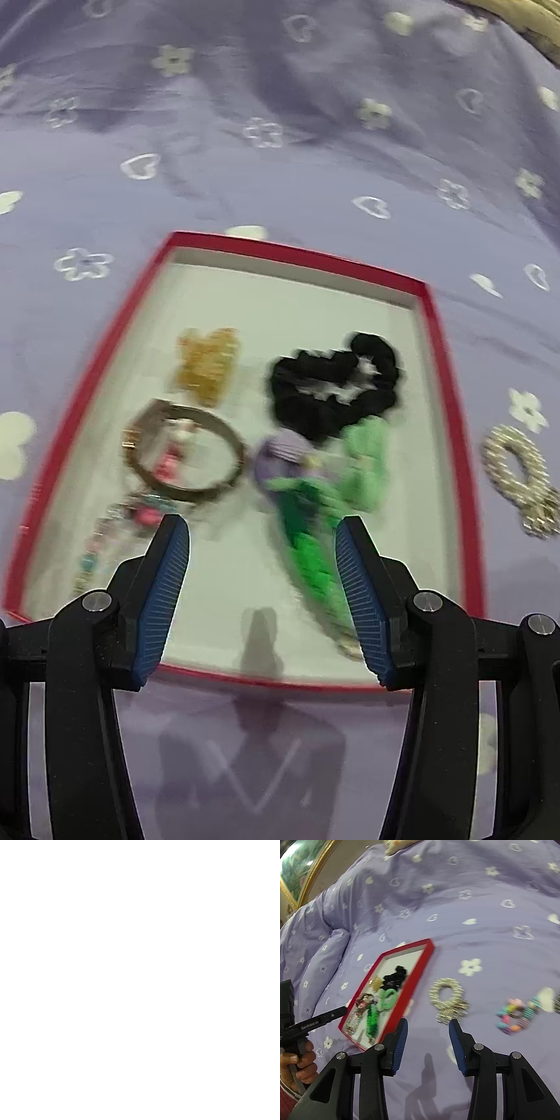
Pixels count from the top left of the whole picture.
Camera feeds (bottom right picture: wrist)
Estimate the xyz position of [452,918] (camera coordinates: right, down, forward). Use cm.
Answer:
(9.2, -18.0, 34.8)

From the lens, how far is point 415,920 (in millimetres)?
448

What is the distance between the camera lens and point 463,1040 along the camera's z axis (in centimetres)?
8.2

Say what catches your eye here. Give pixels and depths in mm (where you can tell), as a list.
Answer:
- bed [466,904]: 347 mm
- pearl ring [448,998]

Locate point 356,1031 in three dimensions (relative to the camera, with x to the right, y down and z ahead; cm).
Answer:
(-16.0, 12.6, 28.5)

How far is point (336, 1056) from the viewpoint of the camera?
6.2 cm

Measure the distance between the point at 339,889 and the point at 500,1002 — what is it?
860mm

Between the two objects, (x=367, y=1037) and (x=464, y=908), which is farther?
(x=464, y=908)

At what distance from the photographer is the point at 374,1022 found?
9.72 inches

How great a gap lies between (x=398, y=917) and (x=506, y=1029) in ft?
1.71

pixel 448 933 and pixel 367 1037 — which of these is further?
pixel 448 933

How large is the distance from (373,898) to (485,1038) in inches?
25.10

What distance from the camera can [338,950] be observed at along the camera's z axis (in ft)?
2.24

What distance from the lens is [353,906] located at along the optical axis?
56.0cm

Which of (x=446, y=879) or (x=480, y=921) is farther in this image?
(x=446, y=879)

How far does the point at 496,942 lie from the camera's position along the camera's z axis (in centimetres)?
22.7

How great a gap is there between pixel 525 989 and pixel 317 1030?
663 mm

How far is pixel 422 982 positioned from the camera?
27.2cm
